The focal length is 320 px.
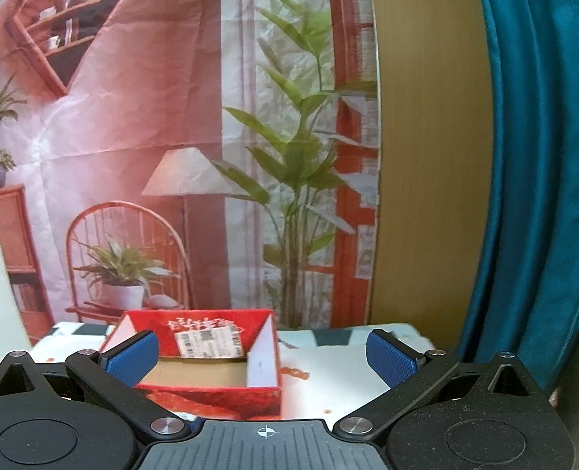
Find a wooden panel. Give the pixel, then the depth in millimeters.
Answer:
(423, 149), 709 millimeters

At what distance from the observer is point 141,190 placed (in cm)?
77.8

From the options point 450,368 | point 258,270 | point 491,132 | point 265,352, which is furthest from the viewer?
point 258,270

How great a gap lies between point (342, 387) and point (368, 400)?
60 mm

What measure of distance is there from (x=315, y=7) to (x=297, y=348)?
84.2cm

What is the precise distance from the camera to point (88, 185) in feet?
2.507

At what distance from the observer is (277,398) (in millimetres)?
398

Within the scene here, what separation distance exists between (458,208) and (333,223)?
1.054ft

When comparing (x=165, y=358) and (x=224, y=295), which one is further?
(x=224, y=295)

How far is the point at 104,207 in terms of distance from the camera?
0.784 meters

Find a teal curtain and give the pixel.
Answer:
(543,172)

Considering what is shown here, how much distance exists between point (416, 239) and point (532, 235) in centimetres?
38.0

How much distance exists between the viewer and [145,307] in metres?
0.872

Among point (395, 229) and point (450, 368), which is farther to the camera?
point (395, 229)

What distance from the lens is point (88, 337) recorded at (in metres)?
0.681

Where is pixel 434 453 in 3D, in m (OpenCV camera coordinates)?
(0.027, 0.039, 0.044)

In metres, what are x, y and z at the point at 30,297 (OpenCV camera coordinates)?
(-0.909, 0.208, 0.840)

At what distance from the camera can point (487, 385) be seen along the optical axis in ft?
0.212

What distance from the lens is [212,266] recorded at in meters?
0.848
